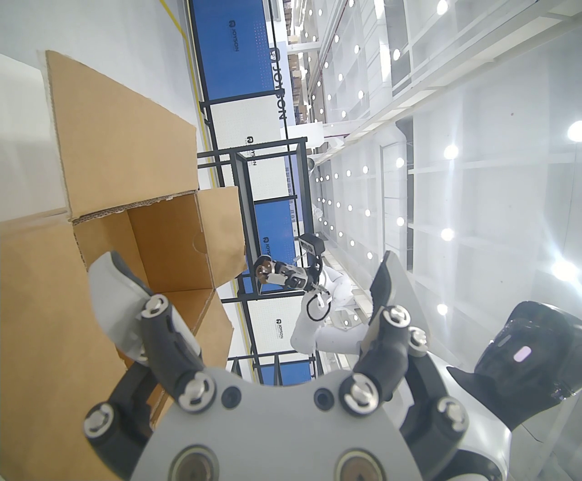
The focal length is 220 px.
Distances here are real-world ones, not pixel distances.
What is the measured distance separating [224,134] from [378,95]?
4.26 m

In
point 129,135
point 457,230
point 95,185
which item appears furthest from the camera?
point 457,230

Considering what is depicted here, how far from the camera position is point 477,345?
366.9 cm

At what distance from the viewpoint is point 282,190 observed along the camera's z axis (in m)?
3.20

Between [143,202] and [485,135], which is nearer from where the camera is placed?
[143,202]

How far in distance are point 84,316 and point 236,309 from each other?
10.695 ft

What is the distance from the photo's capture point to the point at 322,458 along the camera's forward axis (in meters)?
0.05

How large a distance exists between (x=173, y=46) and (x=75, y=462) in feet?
10.37

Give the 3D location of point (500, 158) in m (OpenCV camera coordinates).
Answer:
(3.375, -1.297, 3.055)

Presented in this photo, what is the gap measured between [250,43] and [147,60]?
1649 mm

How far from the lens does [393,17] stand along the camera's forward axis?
13.479 feet

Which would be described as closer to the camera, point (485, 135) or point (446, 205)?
point (485, 135)

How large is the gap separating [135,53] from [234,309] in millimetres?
2957

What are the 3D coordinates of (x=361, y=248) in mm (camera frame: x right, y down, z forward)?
(2639, 113, 6901)

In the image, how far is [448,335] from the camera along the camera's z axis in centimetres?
423.8

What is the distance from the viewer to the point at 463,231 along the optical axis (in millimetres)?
3771

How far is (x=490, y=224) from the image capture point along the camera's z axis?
10.928 ft

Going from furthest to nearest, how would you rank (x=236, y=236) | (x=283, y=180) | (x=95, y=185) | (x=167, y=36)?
(x=283, y=180)
(x=167, y=36)
(x=236, y=236)
(x=95, y=185)

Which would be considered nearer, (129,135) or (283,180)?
(129,135)

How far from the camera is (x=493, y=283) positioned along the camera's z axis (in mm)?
3378

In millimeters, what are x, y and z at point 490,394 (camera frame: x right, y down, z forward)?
(434, 305, 400)

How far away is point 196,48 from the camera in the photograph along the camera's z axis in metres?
2.68

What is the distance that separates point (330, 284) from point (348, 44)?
306.84 inches
